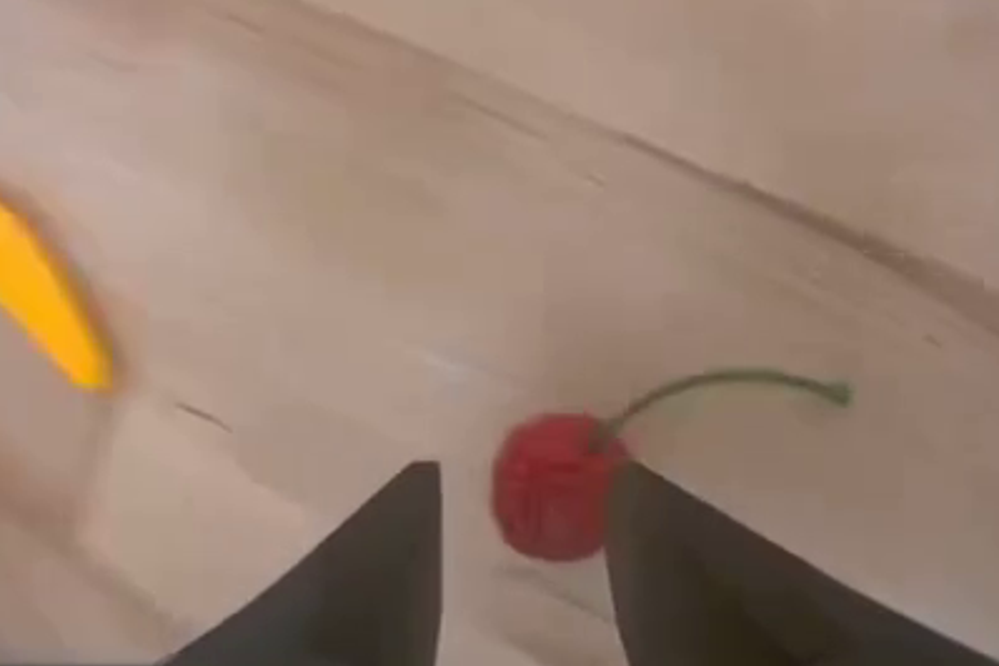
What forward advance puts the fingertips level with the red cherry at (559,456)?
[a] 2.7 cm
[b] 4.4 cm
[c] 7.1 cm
a
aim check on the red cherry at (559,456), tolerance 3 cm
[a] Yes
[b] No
a
